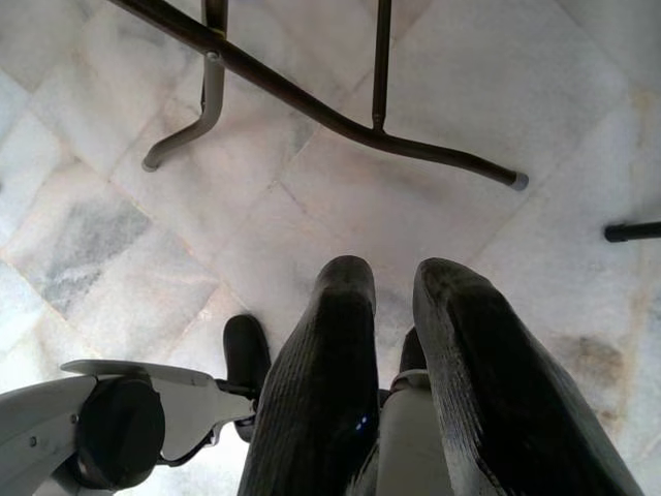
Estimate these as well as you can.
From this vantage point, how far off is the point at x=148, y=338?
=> 711 millimetres
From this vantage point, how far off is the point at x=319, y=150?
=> 697 millimetres
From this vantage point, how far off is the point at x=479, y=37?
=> 675 millimetres
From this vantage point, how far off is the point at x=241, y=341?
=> 640 millimetres
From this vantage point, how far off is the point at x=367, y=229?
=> 664 millimetres
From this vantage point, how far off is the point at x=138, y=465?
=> 324 millimetres
